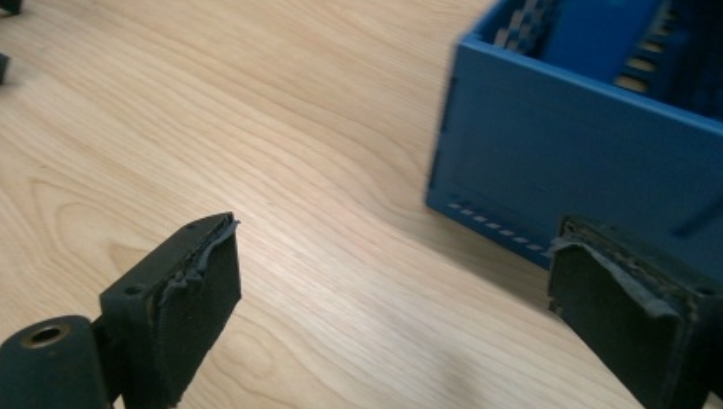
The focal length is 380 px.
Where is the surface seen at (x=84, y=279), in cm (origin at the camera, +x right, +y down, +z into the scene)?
(-12.7, 3.5, 17.1)

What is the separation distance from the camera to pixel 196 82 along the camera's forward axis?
9.78 inches

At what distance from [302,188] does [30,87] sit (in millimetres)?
209

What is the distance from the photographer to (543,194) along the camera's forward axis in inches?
5.44

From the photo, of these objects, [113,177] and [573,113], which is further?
[113,177]

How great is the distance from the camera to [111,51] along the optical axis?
270 millimetres

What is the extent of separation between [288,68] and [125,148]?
0.367ft

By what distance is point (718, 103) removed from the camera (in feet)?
0.463

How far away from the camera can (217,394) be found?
0.144 m

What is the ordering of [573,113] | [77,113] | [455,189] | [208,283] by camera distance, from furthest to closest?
1. [77,113]
2. [455,189]
3. [573,113]
4. [208,283]

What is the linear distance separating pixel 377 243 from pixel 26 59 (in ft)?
0.943

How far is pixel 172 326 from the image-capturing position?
0.065 metres

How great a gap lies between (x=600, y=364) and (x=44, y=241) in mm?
256

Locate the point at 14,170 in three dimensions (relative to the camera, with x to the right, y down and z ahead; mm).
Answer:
(-194, -19, 209)

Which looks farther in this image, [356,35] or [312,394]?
[356,35]

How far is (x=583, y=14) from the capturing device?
0.138 metres

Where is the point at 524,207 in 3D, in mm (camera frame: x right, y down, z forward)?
(64, 1, 148)

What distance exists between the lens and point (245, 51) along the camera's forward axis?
26.7 cm

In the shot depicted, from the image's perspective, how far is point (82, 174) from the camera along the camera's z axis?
206 mm

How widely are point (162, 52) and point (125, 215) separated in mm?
140

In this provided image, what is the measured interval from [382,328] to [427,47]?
0.648ft

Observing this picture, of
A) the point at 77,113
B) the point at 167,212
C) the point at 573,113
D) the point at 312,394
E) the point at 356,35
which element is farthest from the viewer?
the point at 356,35
